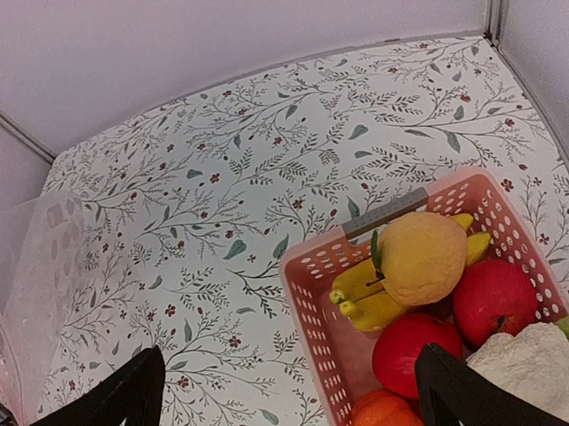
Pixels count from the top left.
[INFO] fingers closest to the banana at <366, 301> or the yellow-orange fruit at <426, 257>: the yellow-orange fruit
[INFO] fingertips to the cauliflower at <520, 366>: 6.3 inches
